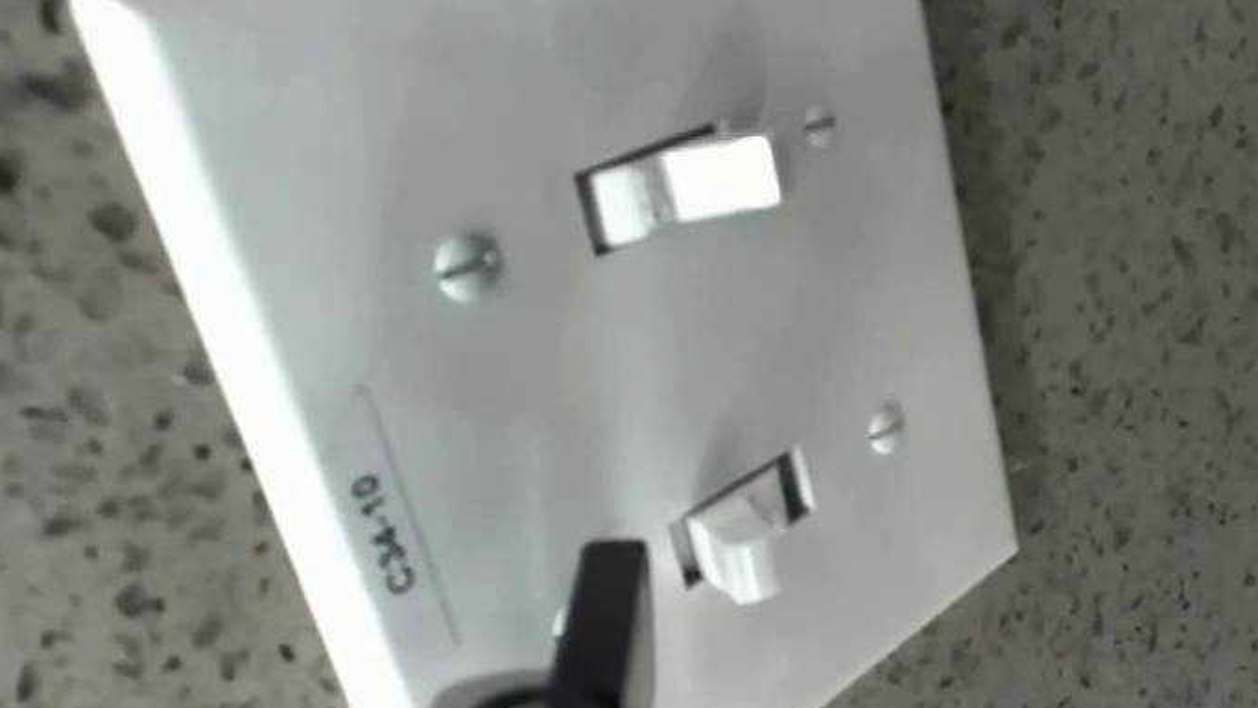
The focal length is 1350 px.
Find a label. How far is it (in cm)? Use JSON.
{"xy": [388, 544], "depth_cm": 14.4}
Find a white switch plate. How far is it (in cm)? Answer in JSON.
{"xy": [371, 80], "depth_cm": 13.8}
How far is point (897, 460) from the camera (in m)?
0.20
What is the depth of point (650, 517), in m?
0.17
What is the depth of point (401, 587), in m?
0.15
